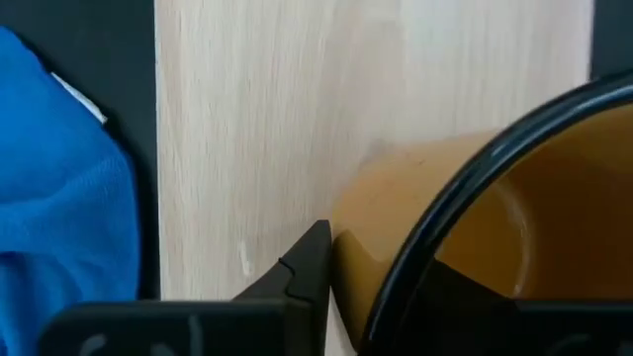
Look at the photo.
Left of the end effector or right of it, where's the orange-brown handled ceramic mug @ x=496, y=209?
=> Right
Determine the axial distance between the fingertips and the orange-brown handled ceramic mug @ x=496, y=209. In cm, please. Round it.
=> Roughly 3 cm
